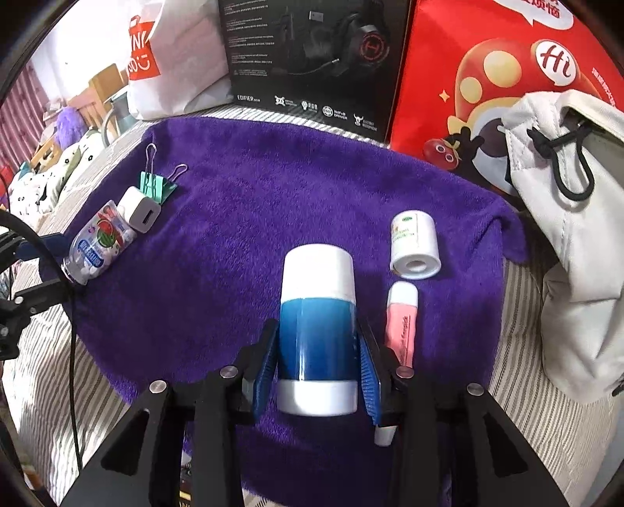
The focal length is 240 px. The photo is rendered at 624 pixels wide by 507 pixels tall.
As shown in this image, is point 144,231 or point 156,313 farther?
point 144,231

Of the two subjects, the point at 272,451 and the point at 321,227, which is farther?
the point at 321,227

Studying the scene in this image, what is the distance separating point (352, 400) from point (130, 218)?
0.619 feet

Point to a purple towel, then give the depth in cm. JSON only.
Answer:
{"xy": [273, 187], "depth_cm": 17.6}

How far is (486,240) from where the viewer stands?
0.12 metres

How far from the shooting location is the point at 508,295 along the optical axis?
0.14 metres

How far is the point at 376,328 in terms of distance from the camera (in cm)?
12.7

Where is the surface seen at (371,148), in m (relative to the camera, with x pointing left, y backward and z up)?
(-0.038, -0.151, 0.082)

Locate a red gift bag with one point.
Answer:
(486, 78)

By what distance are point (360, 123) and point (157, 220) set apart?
20.9 cm

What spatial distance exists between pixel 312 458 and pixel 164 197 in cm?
21.6

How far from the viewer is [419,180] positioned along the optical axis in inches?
5.78

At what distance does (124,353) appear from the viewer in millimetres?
114

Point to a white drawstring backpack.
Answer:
(578, 234)

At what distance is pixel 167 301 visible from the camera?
134 mm

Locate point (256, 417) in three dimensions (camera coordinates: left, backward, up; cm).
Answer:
(1.9, -6.3, -4.8)

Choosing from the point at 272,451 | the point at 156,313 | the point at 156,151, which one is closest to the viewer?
the point at 272,451

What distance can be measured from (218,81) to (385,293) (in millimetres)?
323

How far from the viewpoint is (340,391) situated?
8.5 centimetres

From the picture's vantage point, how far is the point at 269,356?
0.09m
